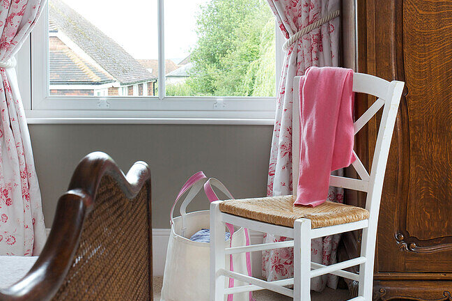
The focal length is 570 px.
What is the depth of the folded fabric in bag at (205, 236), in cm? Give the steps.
Edge pixels: (191, 235), (231, 235)
Physical size ≈ 16.3 cm
Size in the image = 231 - 191 = 40 px
Distance = focal length * physical size / size in the image = 570 * 16.3 / 40 = 232.3 cm
